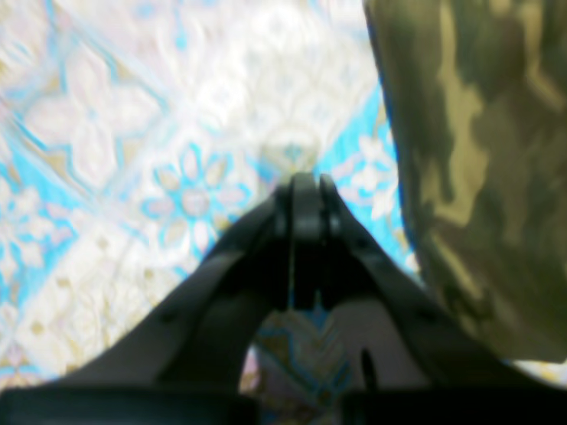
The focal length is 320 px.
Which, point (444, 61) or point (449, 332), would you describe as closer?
point (449, 332)

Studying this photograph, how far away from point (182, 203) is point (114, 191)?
0.044m

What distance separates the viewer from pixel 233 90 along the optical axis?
0.200 metres

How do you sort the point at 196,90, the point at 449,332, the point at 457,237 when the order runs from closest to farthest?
the point at 449,332 < the point at 457,237 < the point at 196,90

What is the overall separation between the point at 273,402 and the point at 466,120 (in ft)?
0.632

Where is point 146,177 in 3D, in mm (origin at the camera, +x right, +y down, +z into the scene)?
(-83, -21, 202)

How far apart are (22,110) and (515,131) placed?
30.0 cm

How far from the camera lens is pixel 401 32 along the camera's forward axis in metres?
0.178

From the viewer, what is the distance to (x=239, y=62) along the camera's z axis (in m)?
0.200

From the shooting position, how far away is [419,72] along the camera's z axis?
0.176 meters

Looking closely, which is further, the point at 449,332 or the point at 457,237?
the point at 457,237

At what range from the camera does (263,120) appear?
0.642ft

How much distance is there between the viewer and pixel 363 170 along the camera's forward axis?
186mm

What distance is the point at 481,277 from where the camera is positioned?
0.160 m

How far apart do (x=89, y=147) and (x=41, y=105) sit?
0.043 meters

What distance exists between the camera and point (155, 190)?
201mm

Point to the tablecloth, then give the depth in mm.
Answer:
[100, 177], 206 mm

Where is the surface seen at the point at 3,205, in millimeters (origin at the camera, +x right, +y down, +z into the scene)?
(-176, -4, 213)
